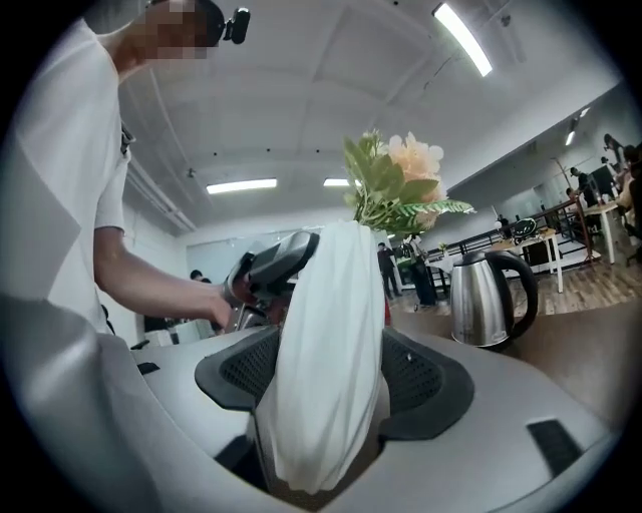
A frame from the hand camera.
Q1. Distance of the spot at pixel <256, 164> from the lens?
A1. I'd estimate 8.5 feet.

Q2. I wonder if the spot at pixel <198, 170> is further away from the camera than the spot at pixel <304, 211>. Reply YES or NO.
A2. NO

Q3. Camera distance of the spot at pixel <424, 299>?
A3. Close to 7.5 feet.

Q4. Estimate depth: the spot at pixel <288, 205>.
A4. Somewhere near 11.8 feet.

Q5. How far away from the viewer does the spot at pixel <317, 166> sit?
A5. Depth: 10.2 feet.

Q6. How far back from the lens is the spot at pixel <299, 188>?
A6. Looks like 11.7 feet.

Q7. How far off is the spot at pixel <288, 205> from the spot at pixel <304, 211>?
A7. The distance is about 1.4 feet.

